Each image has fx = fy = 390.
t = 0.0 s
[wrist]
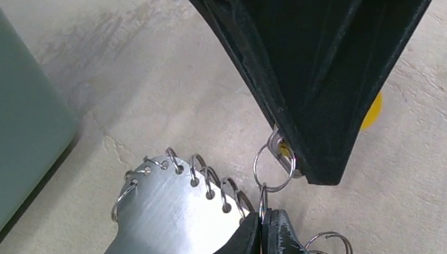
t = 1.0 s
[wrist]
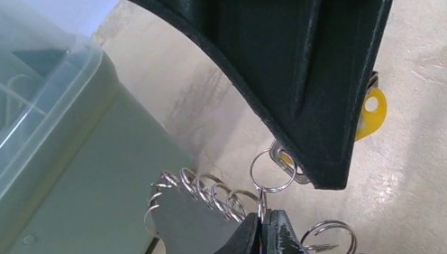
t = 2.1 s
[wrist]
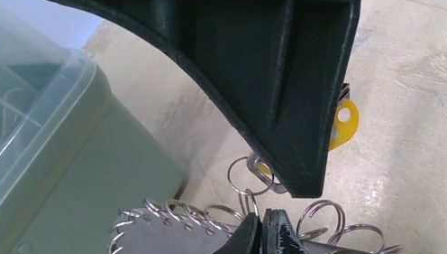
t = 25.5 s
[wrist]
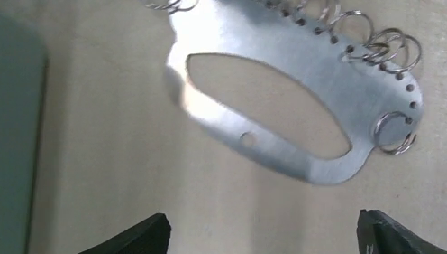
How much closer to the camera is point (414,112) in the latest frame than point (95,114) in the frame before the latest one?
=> 3.4 centimetres.
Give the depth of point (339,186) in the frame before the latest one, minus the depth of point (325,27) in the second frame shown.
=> 9.5 centimetres.
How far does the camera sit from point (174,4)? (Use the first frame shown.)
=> Roughly 30.1 centimetres.
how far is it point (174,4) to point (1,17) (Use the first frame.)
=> Roughly 14.3 centimetres.
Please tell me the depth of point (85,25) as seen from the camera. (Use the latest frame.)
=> Roughly 23.9 centimetres.
